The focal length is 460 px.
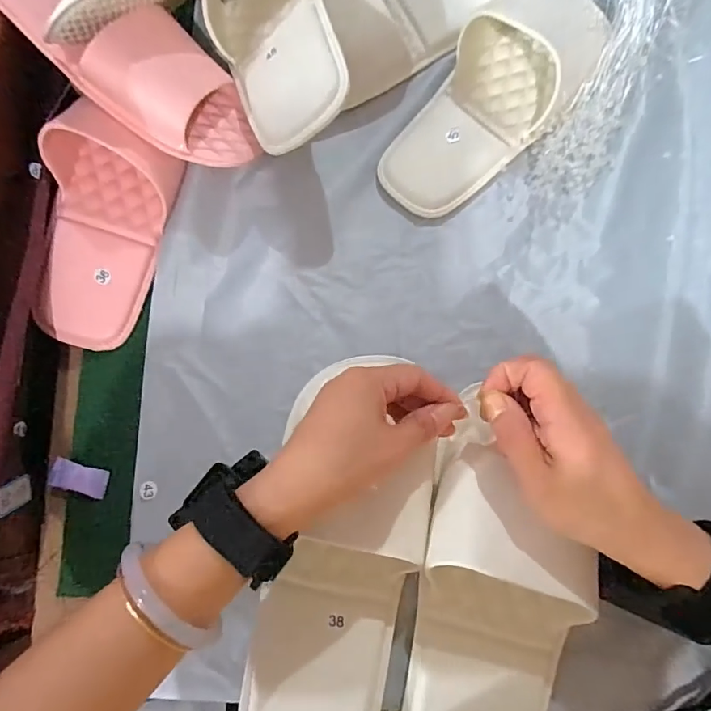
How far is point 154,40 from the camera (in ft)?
1.154

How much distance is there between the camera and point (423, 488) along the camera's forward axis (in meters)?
0.295

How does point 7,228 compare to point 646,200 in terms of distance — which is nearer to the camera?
point 7,228

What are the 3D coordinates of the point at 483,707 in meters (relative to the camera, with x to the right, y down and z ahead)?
(0.083, 0.231, 0.289)

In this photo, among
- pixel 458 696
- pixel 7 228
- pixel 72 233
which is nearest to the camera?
pixel 458 696

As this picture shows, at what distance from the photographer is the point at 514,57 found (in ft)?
1.352

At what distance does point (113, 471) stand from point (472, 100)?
41.3 cm

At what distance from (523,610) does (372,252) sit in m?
0.281

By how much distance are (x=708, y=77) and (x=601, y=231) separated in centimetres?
15.3

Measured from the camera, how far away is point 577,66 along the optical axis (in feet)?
1.275

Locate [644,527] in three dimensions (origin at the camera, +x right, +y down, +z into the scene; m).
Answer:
(0.146, 0.089, 0.238)

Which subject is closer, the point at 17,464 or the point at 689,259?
the point at 17,464

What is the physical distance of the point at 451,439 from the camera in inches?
13.07

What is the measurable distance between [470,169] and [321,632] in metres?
0.358

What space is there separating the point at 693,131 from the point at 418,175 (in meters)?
0.213

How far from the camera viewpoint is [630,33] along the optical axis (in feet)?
1.298

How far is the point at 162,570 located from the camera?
20.4 centimetres

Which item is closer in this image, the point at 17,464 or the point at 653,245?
the point at 17,464

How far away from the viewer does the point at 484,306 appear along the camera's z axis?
36.7 centimetres

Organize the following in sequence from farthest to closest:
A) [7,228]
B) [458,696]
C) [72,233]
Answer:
1. [72,233]
2. [7,228]
3. [458,696]

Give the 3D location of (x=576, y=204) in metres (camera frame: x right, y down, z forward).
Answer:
(0.170, -0.115, 0.383)

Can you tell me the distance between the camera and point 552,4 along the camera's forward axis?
0.410 metres

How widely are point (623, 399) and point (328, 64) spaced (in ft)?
1.020
